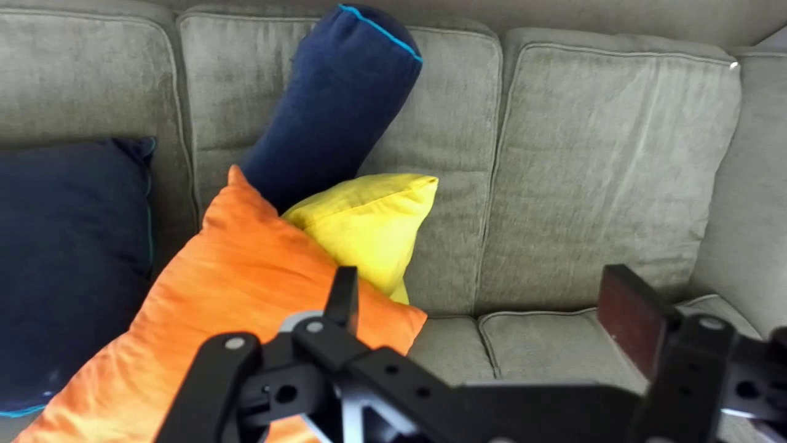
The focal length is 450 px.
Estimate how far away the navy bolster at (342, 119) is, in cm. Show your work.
True size ≈ 15.8 cm
Endpoints: (288, 82), (375, 142)
Apparent size = √((375 - 288)² + (142 - 82)²) = 106 px
Depth = focal length · true size / apparent size = 450 · 15.8 / 106 = 67.1 cm
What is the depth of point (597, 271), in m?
1.03
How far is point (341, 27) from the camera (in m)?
0.64
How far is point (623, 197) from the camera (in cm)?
98.0
